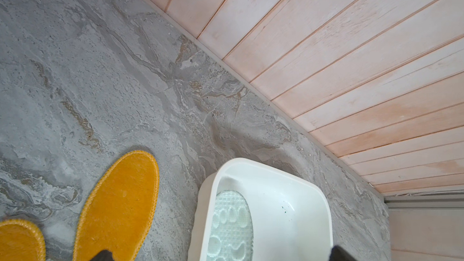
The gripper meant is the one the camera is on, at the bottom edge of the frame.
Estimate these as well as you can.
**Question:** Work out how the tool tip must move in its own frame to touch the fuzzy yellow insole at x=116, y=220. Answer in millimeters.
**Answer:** You'd move 124 mm to the left, 108 mm down and 121 mm forward.

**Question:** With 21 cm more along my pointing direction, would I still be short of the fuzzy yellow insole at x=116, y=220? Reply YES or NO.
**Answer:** NO

